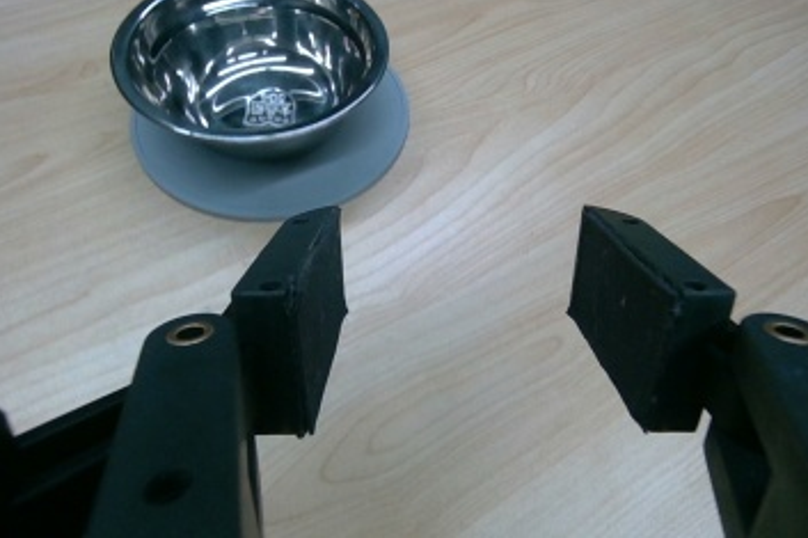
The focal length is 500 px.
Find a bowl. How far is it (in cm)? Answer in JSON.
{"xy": [246, 65], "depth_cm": 29.6}
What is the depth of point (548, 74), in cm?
34.0
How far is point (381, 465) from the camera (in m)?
0.207
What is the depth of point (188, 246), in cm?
24.9
